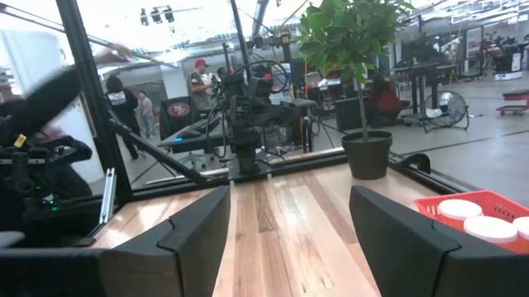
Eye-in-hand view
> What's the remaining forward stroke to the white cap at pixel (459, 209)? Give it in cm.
19.7 centimeters in the pointing direction.
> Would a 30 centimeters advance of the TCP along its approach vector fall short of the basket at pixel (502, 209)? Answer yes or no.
no
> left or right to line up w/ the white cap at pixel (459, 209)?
It's right for the white cap at pixel (459, 209).
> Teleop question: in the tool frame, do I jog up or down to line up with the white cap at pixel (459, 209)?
It's down in the gripper's frame.
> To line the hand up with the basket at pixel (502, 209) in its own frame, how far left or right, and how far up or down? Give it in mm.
Go 319 millimeters to the right and 152 millimeters down.
